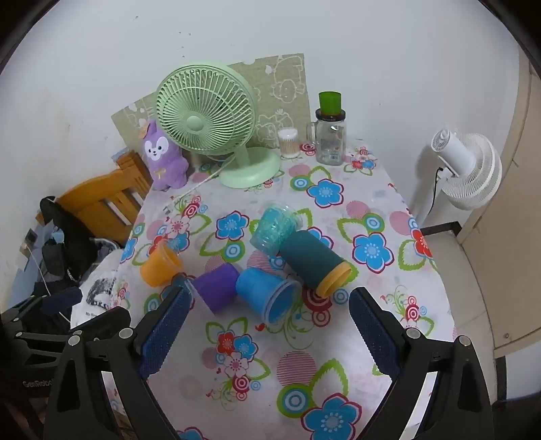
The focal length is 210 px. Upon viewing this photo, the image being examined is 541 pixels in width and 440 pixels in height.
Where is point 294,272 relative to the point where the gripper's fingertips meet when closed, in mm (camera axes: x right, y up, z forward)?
(43, -34, 225)

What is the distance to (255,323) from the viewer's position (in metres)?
0.310

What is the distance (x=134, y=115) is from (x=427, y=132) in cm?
99.6

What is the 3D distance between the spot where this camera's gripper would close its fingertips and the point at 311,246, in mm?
198

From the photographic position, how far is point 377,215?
38.9cm

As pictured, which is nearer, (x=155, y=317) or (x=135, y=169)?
(x=155, y=317)

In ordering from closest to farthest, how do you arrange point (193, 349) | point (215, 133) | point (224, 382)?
1. point (224, 382)
2. point (193, 349)
3. point (215, 133)

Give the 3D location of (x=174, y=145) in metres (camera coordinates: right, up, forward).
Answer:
(-0.264, 0.241, 0.504)

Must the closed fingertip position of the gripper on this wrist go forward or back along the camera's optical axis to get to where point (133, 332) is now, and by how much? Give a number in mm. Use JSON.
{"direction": "back", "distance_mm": 63}

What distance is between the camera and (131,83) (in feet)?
1.258

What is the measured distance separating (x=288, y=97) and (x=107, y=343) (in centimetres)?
60.9

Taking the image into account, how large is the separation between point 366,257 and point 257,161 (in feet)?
1.198

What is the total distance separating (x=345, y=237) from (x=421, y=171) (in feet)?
2.101

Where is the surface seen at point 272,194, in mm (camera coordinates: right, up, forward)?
(8, 86, 481)

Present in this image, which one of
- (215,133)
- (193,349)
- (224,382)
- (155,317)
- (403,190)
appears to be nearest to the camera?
(155,317)

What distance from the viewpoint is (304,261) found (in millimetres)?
309

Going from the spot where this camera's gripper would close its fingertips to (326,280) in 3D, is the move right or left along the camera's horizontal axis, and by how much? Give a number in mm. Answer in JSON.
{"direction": "right", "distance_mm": 79}

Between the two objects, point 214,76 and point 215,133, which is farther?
point 215,133

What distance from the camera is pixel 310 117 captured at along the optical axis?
21.11 inches

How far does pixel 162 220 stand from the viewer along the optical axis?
50.5 cm

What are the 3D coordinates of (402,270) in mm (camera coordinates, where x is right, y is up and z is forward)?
(235, -69, 308)

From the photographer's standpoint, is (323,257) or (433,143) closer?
(323,257)

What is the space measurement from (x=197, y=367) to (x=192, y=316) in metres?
0.094

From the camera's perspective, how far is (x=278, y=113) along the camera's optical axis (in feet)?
1.726

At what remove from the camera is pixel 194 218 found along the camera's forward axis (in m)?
0.484

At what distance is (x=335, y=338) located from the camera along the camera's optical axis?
0.271 m

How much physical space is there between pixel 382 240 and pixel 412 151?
1.707 ft
